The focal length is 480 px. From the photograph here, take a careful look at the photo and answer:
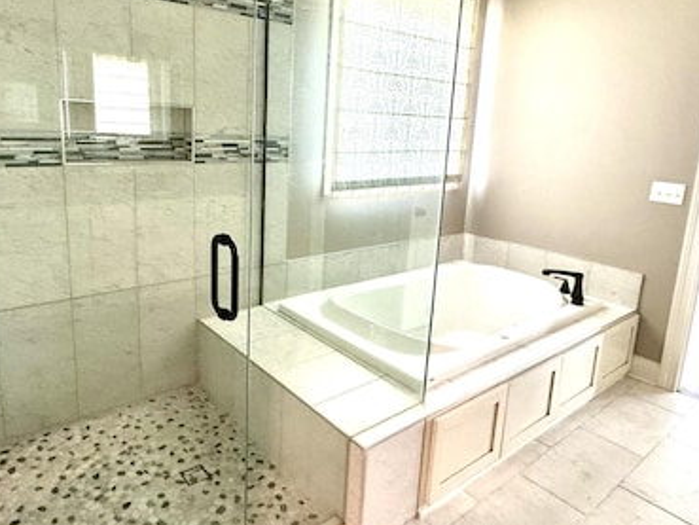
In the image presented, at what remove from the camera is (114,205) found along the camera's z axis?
2.05 metres

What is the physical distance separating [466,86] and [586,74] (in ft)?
2.56

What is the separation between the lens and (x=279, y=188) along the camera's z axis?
2.54m

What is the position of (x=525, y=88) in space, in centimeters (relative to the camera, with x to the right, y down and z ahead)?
(122, -124, 336)

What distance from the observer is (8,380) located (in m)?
1.96

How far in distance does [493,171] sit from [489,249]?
59 cm

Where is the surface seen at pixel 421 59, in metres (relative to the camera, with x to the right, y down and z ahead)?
(0.39, -1.13, 2.57)

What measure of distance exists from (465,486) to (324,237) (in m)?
1.40

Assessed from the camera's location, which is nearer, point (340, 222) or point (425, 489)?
point (425, 489)

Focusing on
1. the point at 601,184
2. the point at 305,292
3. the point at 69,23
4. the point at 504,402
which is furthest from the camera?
the point at 601,184

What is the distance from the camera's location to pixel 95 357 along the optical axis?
218cm

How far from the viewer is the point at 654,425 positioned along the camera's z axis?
2.68 meters

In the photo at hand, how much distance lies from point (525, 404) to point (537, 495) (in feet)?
1.24

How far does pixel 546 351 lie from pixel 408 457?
3.27ft

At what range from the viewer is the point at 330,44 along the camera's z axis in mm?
2492

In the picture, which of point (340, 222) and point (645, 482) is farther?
point (340, 222)

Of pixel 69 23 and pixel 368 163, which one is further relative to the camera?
pixel 368 163

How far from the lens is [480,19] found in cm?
343

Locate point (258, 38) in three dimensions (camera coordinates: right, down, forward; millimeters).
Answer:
(-459, -1119, 2244)

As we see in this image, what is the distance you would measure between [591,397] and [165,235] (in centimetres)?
248

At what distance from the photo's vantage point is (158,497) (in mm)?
1873

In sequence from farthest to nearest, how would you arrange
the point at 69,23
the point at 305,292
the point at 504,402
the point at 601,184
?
the point at 601,184, the point at 305,292, the point at 504,402, the point at 69,23

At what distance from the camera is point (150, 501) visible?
1852mm
